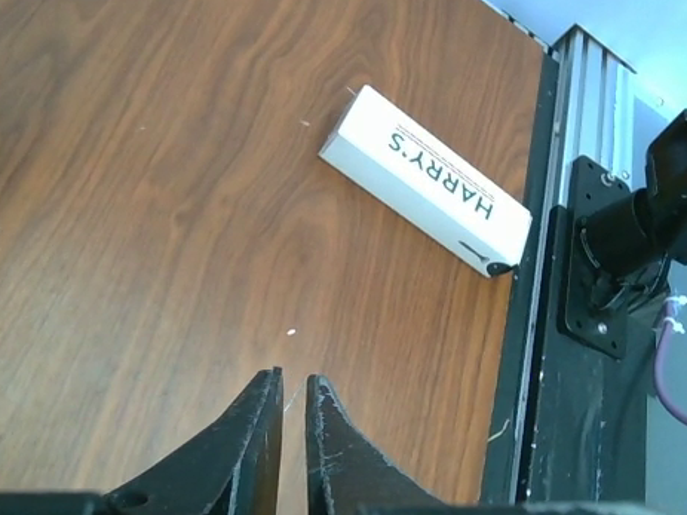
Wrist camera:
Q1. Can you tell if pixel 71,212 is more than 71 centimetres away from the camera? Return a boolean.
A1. False

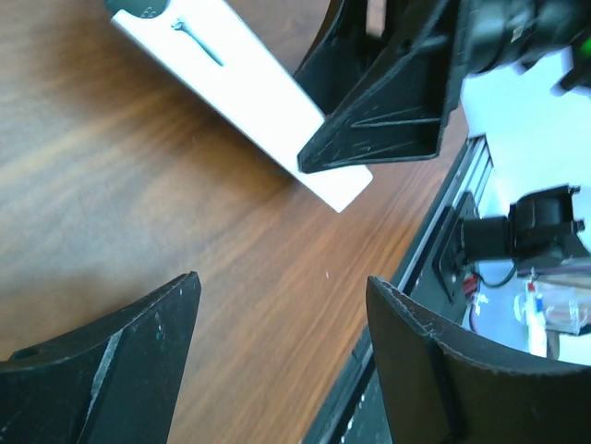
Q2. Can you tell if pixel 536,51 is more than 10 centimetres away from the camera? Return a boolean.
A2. True

